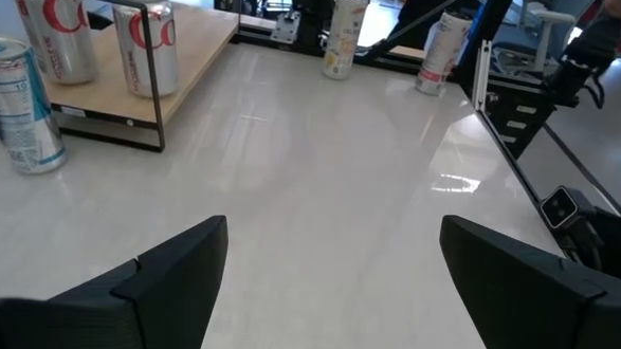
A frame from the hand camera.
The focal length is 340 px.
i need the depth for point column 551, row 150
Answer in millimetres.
2427

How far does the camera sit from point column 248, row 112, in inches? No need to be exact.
22

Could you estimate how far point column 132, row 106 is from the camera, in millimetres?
425

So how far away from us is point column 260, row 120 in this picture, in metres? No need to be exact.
0.55

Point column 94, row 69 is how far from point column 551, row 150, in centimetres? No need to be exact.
281

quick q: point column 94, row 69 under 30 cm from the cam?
nope

